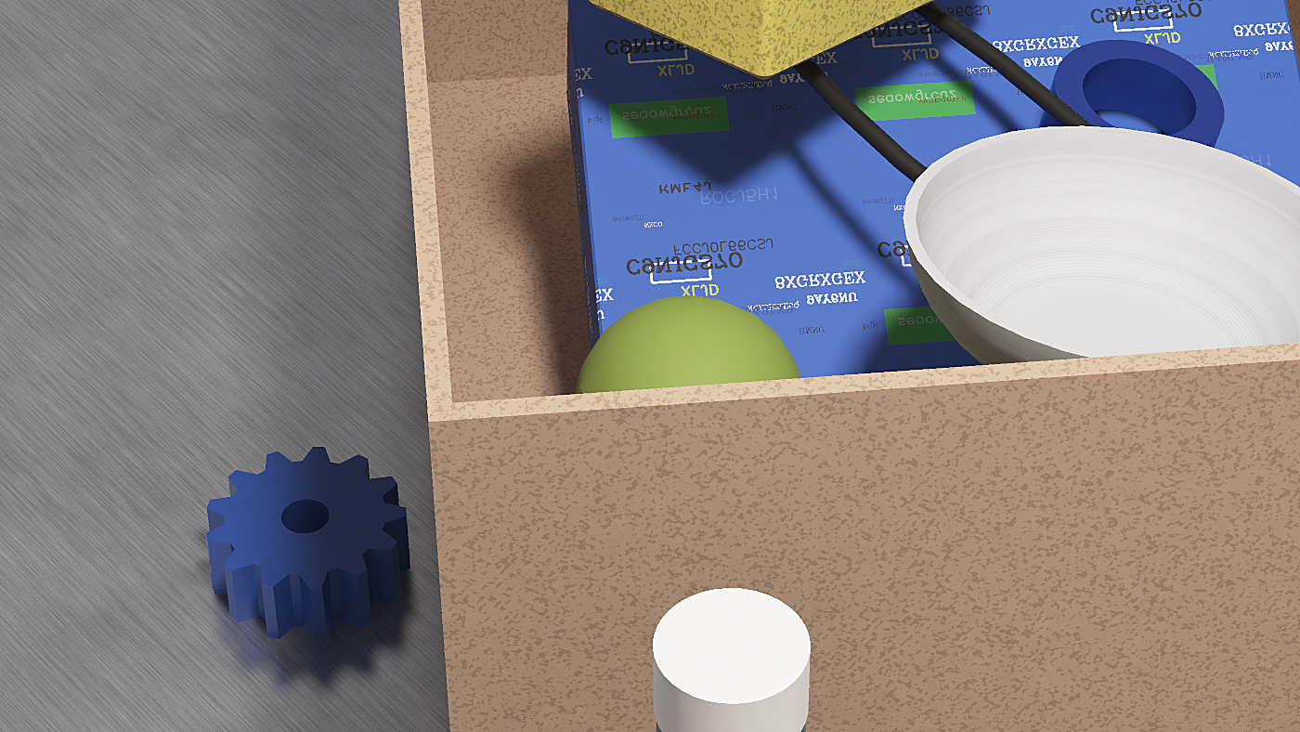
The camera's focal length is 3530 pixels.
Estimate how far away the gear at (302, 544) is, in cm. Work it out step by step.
Actual size ≈ 5.6 cm
Edges: (208, 556), (407, 532)
Size in pixels = √((407 − 208)² + (556 − 532)²) = 200 px
Distance from the camera = focal length × actual size / size in pixels = 3530 × 5.6 / 200 = 98.8 cm
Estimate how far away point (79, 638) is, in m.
0.991
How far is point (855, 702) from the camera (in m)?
0.805
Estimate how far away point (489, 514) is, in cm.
75.4
